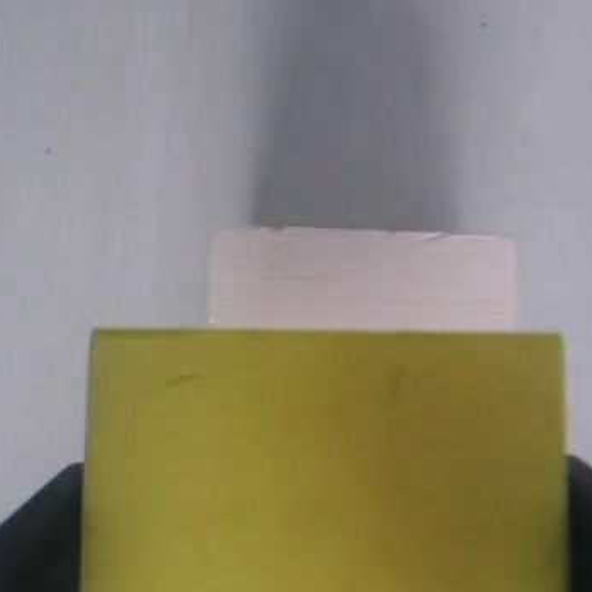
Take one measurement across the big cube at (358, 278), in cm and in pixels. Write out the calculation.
Real span ≈ 8.2 cm
Endpoints: (208, 277), (516, 280)
Span in the image = √((516 - 208)² + (280 - 277)²) = 308 px
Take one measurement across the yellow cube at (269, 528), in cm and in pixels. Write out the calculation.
Real span ≈ 5.7 cm
Endpoints: (83, 528), (565, 528)
Span in the image = 565 - 83 = 482 px
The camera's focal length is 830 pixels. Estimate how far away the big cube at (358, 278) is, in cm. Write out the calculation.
Distance = focal length · real span / span in the image = 830 · 8.2 / 308 = 22.1 cm
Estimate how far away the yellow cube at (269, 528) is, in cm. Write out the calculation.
Distance = focal length · real span / span in the image = 830 · 5.7 / 482 = 9.8 cm
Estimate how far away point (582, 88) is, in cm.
31.4
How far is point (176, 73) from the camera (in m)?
0.316
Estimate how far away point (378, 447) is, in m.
0.100
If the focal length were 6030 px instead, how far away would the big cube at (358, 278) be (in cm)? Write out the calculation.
Distance = focal length · real span / span in the image = 6030 · 8.2 / 308 = 160.5 cm
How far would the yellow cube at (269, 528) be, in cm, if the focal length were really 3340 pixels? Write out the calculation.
Distance = focal length · real span / span in the image = 3340 · 5.7 / 482 = 39.5 cm
